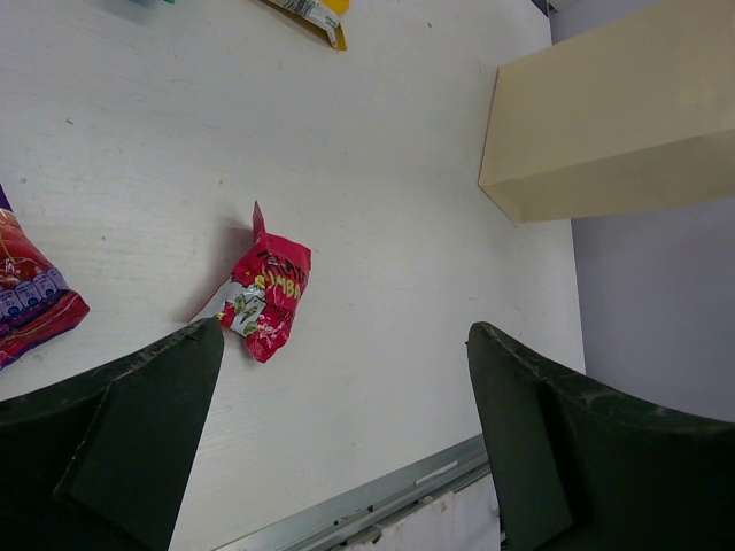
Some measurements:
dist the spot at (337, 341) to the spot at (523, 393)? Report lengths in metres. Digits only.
0.287

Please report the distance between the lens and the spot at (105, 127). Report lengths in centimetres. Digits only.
26.5

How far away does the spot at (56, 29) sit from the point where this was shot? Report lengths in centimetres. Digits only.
25.2

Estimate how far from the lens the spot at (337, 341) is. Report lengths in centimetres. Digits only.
37.9

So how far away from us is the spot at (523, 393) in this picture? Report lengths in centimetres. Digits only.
9.9

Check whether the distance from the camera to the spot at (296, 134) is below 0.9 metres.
yep

